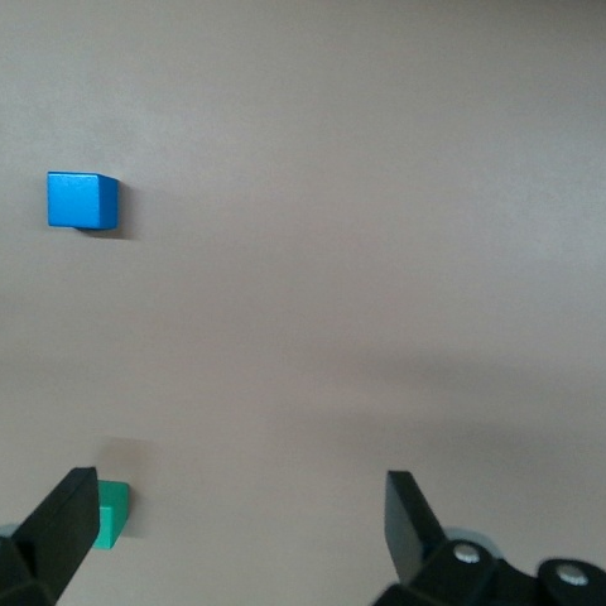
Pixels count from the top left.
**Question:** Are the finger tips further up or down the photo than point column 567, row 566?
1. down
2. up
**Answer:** 2.

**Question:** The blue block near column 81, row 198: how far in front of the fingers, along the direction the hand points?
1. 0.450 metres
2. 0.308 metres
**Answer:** 2.

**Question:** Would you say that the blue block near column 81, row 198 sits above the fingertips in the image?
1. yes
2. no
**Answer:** 1.

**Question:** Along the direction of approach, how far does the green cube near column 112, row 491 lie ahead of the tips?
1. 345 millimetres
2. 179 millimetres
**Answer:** 1.

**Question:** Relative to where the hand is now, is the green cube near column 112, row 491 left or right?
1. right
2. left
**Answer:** 2.

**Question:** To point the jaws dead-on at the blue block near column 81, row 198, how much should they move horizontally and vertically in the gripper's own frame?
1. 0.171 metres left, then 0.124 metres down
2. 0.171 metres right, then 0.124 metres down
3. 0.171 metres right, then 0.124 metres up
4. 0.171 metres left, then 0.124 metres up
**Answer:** 4.

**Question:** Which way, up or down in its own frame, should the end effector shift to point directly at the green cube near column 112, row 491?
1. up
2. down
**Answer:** 2.

